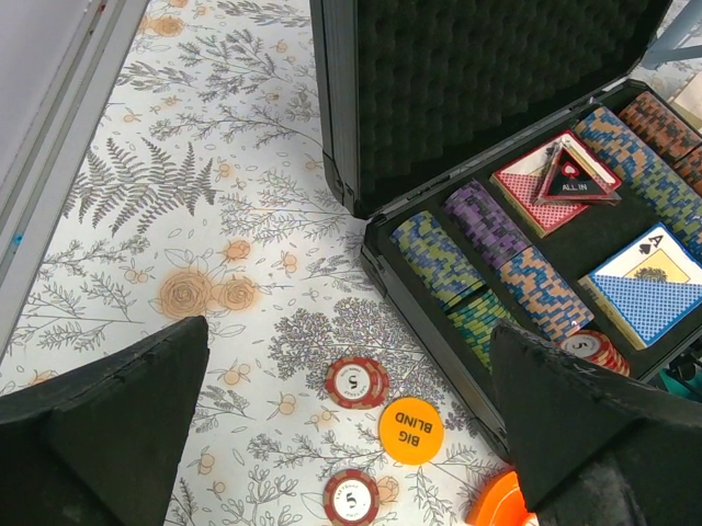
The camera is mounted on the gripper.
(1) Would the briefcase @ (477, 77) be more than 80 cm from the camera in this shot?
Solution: No.
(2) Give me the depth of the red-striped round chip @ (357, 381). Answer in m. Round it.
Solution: Around 0.36 m.
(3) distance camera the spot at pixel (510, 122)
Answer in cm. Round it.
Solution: Around 41 cm.
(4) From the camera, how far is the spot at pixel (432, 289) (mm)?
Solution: Around 341 mm.
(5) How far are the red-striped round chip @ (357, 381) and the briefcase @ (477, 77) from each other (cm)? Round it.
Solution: Around 25 cm.
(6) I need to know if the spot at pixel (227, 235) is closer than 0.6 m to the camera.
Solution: Yes.
